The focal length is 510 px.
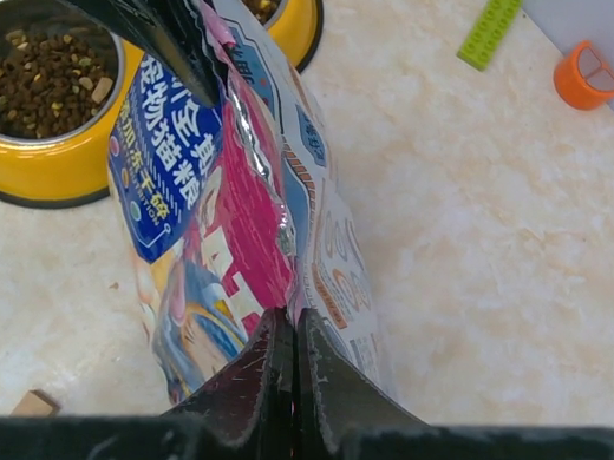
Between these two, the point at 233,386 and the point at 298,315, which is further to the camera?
the point at 298,315

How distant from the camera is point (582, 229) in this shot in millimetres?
505

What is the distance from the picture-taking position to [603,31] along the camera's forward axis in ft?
1.653

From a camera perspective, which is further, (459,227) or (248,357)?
(459,227)

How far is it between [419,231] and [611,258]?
0.199 m

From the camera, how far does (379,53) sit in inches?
20.44

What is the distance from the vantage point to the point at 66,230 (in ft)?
1.429

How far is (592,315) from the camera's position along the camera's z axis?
484 mm

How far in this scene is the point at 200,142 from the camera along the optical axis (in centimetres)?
22.5

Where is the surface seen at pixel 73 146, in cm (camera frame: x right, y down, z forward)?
(-18.6, -6.6, 41.0)

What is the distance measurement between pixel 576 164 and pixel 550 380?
0.220 meters

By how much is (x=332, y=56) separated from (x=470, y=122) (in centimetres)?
15.3

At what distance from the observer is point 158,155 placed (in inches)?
9.81

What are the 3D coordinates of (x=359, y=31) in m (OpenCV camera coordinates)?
(0.053, -0.200, 0.522)

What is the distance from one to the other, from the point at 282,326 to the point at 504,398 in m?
0.395

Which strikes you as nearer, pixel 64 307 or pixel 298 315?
pixel 298 315

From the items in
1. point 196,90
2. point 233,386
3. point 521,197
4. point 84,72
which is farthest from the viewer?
point 521,197

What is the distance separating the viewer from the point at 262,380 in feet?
0.299

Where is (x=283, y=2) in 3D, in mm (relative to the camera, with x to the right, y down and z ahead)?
(-21, -204, 466)

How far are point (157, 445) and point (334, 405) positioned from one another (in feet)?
0.171

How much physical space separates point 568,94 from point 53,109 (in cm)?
49.6

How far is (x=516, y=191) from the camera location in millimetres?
504

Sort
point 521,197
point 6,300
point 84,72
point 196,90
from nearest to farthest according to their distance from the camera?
1. point 196,90
2. point 6,300
3. point 84,72
4. point 521,197
